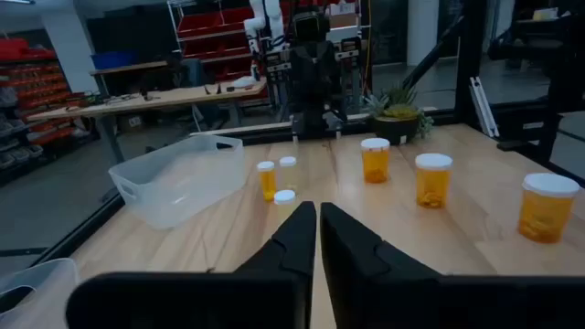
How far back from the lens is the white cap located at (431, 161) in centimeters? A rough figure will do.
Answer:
40 cm
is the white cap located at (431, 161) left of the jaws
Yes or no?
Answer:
no
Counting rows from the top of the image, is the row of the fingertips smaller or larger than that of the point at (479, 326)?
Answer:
smaller
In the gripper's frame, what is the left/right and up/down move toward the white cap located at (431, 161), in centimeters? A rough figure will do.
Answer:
right 17 cm, down 7 cm
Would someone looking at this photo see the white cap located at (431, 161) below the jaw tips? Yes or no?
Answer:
no
